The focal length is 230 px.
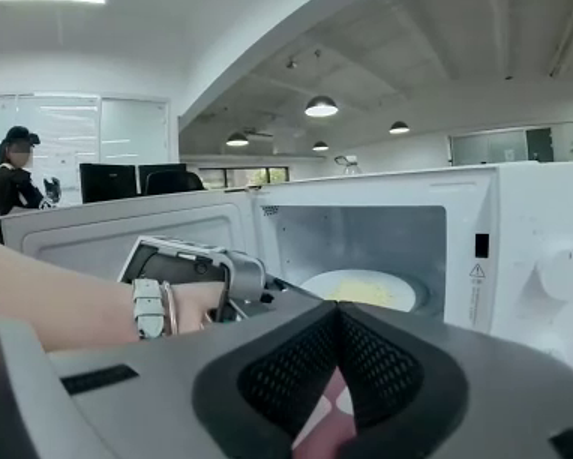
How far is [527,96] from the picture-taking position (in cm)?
230.7

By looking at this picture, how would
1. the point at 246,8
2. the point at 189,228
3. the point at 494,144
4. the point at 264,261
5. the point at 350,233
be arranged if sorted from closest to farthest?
the point at 189,228, the point at 264,261, the point at 350,233, the point at 246,8, the point at 494,144

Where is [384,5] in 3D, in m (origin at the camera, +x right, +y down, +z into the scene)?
(1.067, -2.793, 1.804)

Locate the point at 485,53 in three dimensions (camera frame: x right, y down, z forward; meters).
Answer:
(3.157, -2.901, 2.084)

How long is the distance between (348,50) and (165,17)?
9.571 ft

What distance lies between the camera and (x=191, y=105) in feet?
8.840

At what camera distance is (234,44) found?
1731 millimetres

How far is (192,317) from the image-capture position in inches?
5.57

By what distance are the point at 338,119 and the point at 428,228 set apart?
5.624 meters

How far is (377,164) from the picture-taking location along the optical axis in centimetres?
525.8

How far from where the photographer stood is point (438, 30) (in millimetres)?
1991

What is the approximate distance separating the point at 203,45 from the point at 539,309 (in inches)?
137.53

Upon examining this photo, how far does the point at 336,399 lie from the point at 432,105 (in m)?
5.607

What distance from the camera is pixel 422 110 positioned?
4.043 m

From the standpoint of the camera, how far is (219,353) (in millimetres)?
72

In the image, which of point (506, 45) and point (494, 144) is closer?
point (506, 45)

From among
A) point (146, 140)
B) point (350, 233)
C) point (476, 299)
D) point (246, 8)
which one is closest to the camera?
point (476, 299)

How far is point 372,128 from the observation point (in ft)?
16.428

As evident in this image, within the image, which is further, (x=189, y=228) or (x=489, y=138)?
(x=489, y=138)

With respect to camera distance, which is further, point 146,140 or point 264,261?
point 146,140

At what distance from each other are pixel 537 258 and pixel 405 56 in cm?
435.9

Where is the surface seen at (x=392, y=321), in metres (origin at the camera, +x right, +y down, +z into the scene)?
(0.040, 0.038, 0.081)

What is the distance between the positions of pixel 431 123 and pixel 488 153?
4.972 ft
